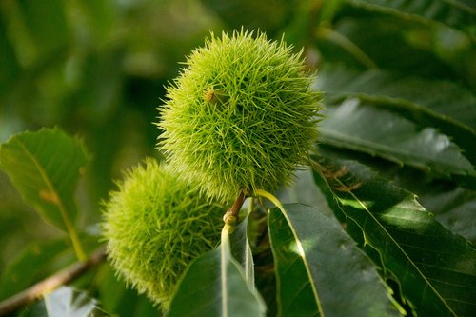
Work out how far the green leaf @ column 216, row 287 is from the camera's viewpoint. Use a full sentence.
Answer:
From the look of it, the green leaf @ column 216, row 287 is 27.7 cm from the camera.
Can you measure the green leaf @ column 216, row 287 to the spiky husk @ column 240, row 116? Use a full sentence.
Answer:
The vector from the green leaf @ column 216, row 287 to the spiky husk @ column 240, row 116 has a length of 6.4 cm.
open gripper how much for the spiky husk @ column 240, row 116? Use a full sentence.
Answer:
To fit around the spiky husk @ column 240, row 116, the fingers should spread 6.3 cm.
